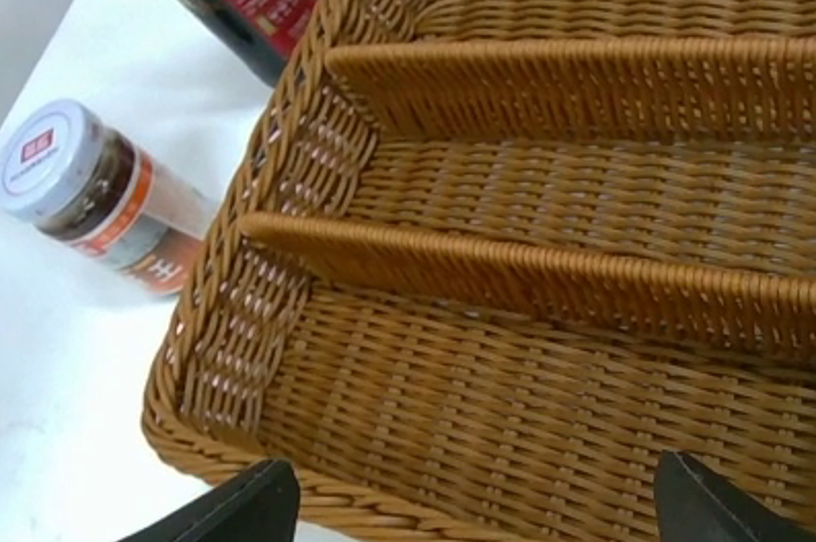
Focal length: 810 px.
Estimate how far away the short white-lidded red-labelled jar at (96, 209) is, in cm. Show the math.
True size ≈ 5.6 cm
Opposite edges: (75, 246), (135, 145)
Size in the image = √((135 - 75)² + (246 - 145)²) = 117 px
Distance from the camera = focal length × true size / size in the image = 810 × 5.6 / 117 = 38.8 cm
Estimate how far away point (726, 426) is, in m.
0.28
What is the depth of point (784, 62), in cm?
26.3
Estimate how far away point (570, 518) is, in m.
0.29
